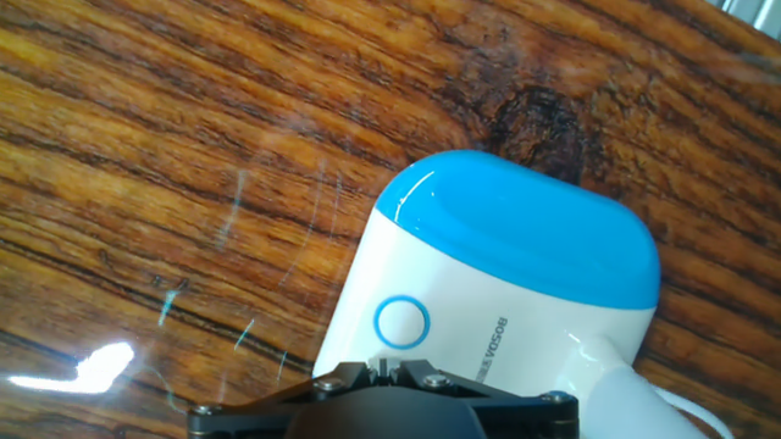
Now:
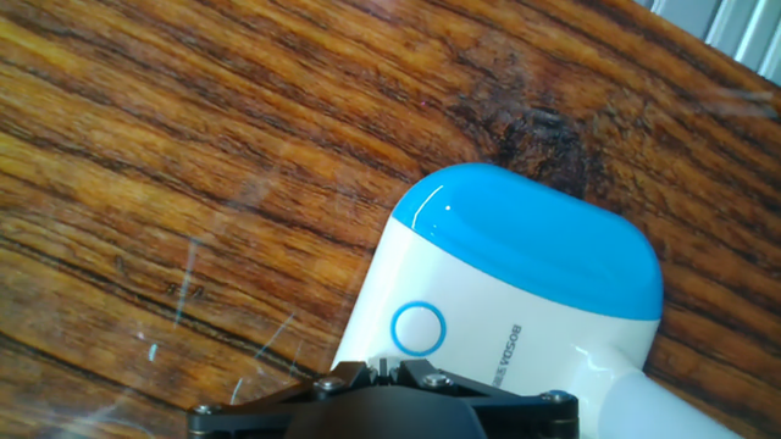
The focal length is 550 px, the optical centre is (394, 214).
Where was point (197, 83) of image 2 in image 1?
[170, 72]
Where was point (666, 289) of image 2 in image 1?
[666, 275]
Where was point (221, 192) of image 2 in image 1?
[200, 184]
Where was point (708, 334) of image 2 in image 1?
[710, 317]
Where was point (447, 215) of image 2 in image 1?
[431, 206]
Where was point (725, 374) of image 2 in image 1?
[726, 357]
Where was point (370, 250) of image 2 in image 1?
[355, 240]
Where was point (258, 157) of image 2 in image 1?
[236, 148]
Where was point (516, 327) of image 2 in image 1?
[502, 319]
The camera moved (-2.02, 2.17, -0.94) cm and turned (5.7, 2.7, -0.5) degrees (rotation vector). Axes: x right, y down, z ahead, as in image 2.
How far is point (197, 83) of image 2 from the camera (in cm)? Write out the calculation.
Same point in image 1: (170, 72)
Lens distortion: small
Without the rotation = (170, 72) rotated by (-5.7, -2.7, 0.5) degrees = (145, 125)
Shift in x = 145 - 197 = -52 px
Pixels from centre = 145 - 394 = -249 px
Depth = (focal length · move right - pixels from centre · move ahead) / shift = (550 · (-2.02) - (-249) · (-0.94)) / (-52) = (-1111 - 234.06) / (-52) = -1345.06 / (-52) = 25.9 cm
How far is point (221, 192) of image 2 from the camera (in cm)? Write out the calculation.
Same point in image 1: (200, 184)
Lens distortion: small
Without the rotation = (200, 184) rotated by (-5.7, -2.7, 0.5) degrees = (170, 237)
Shift in x = 170 - 221 = -51 px
Pixels from centre = 170 - 394 = -224 px
Depth = (focal length · move right - pixels from centre · move ahead) / shift = (550 · (-2.02) - (-224) · (-0.94)) / (-51) = (-1111 - 210.56) / (-51) = -1321.56 / (-51) = 25.9 cm
